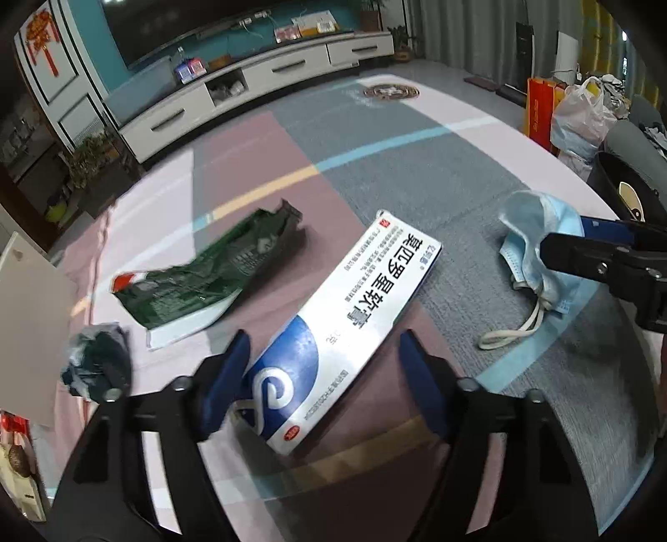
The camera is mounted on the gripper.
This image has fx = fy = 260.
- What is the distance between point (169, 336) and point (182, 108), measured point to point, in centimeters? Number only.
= 158.9
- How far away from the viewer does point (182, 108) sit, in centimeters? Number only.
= 114.0
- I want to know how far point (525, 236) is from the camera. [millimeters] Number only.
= 109
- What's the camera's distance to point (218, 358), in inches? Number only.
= 3.6
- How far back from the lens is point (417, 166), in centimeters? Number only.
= 19.4
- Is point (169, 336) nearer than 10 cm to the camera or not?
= Nope.
